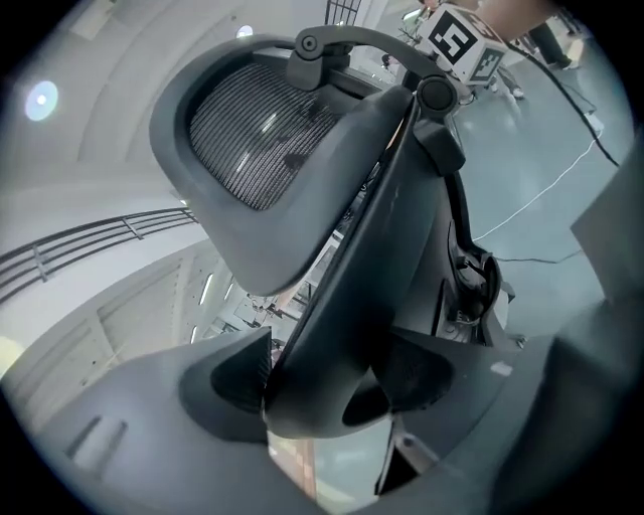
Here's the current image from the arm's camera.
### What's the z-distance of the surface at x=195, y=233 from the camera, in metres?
Roughly 2.120 m

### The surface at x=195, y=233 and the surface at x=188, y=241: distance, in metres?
Roughly 0.318 m

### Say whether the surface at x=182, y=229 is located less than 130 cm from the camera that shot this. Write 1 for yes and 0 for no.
0

